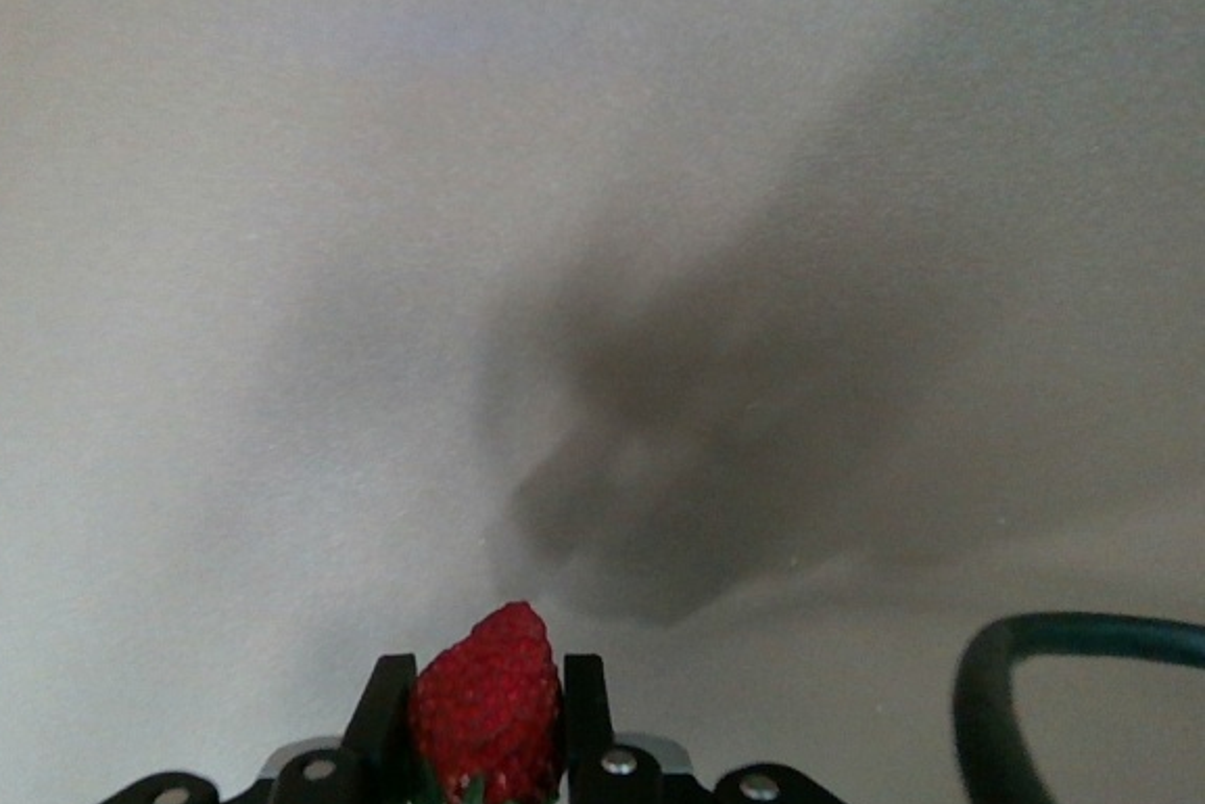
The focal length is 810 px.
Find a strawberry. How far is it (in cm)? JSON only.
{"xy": [483, 711], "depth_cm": 13.3}
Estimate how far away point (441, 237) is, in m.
0.153
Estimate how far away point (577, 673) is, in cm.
15.0
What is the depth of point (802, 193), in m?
0.138
